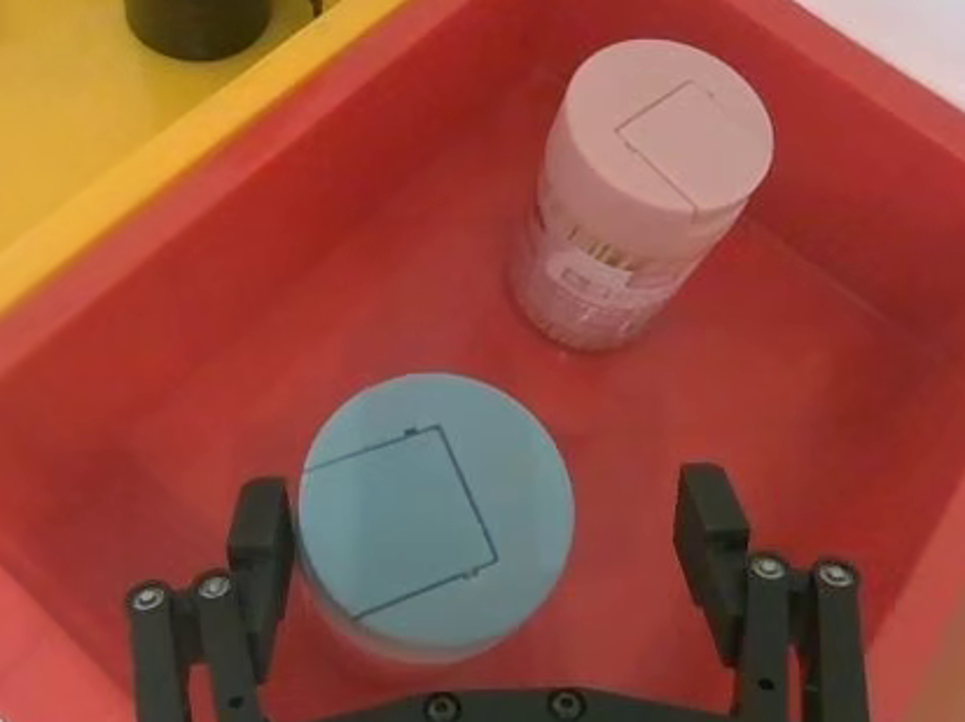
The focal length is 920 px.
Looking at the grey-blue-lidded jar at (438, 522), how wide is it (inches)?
1.9in
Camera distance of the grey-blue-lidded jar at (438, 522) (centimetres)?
16.4cm
